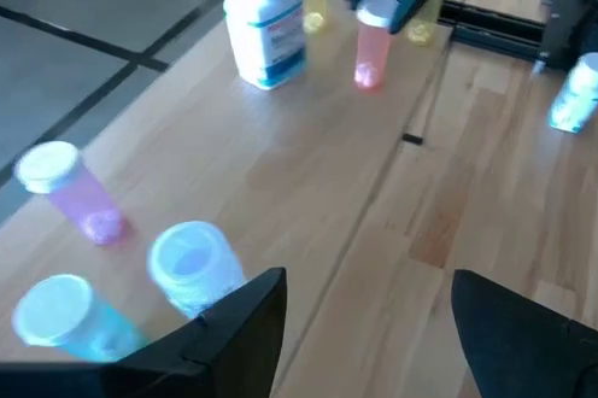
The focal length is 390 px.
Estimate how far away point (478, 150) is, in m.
0.469
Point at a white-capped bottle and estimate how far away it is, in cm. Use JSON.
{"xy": [594, 71], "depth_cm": 42.6}
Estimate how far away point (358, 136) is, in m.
0.277
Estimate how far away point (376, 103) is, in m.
0.295
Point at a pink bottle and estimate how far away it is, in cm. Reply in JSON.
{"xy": [53, 174], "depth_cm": 17.8}
